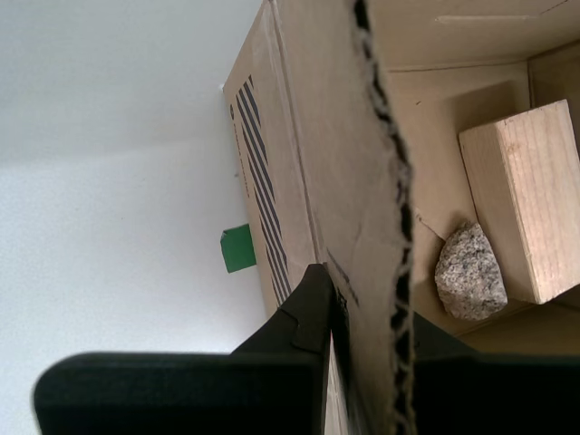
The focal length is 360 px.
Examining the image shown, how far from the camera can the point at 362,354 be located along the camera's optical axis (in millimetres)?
74

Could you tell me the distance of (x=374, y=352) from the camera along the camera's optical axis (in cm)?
6.7

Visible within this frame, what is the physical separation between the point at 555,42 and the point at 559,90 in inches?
1.34

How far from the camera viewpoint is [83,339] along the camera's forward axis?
0.19 m

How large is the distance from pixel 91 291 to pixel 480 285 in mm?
238

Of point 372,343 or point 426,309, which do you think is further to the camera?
point 426,309

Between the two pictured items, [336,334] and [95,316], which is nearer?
[336,334]

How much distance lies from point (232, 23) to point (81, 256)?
0.499ft

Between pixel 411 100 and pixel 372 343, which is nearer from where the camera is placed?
pixel 372 343

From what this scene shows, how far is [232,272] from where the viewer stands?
21.2 cm

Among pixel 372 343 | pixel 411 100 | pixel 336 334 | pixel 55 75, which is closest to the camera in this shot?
pixel 372 343

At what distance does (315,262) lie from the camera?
0.353ft

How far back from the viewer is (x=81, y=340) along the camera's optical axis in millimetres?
189

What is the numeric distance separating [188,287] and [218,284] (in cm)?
1.7

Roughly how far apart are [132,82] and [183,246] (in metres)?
0.09

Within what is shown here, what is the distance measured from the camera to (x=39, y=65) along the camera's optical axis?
0.566 ft

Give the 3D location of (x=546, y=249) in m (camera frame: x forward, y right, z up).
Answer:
(0.231, 0.164, -0.018)

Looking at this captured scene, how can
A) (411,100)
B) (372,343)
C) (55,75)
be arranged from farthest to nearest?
(411,100)
(55,75)
(372,343)

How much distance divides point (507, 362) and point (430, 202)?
225mm

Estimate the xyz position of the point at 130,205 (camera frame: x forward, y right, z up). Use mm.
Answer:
(191, -89, 9)

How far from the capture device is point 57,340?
0.19m

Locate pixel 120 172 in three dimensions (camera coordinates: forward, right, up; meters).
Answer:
(0.188, -0.093, 0.026)

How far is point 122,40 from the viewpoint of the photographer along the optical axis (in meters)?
0.18
